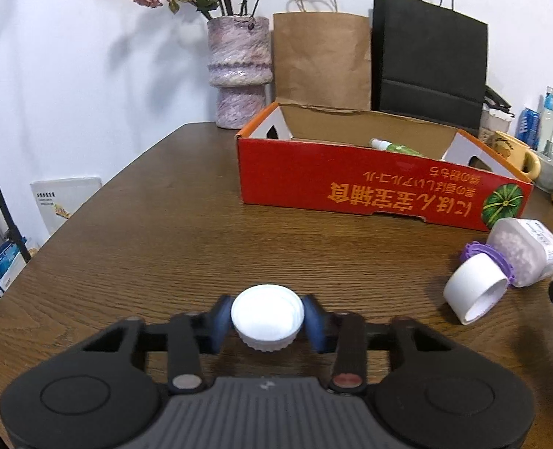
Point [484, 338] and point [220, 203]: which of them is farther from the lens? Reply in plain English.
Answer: Of point [484, 338] and point [220, 203], the more remote from the camera is point [220, 203].
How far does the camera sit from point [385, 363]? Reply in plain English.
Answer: The camera is separated from point [385, 363] by 13.0 cm.
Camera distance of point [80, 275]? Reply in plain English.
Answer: Point [80, 275] lies at roughly 18.6 cm from the camera.
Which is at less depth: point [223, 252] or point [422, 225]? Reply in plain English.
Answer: Checking point [223, 252] against point [422, 225], the one with less depth is point [223, 252].
